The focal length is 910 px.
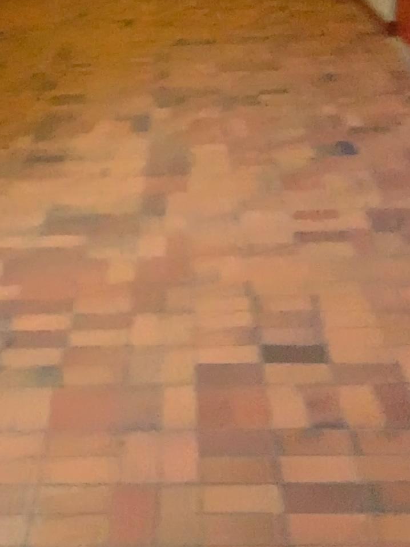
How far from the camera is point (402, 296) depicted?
3.13 metres

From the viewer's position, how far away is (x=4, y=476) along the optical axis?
2.34 meters

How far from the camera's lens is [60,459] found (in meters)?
2.41

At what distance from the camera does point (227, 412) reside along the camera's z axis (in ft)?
8.46

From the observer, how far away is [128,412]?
8.48 feet

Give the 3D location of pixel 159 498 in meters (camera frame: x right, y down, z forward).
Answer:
(-0.11, 0.54, 2.28)

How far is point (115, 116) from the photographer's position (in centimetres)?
489

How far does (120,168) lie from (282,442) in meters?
2.06

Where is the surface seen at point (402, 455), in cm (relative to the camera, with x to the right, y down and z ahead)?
(50, 45, 242)

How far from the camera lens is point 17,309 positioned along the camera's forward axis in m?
3.07

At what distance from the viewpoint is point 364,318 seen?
3017mm

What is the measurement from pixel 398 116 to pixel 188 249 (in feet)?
6.28

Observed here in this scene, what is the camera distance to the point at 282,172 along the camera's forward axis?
13.6 ft

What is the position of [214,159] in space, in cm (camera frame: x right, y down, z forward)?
(5, -54, 430)
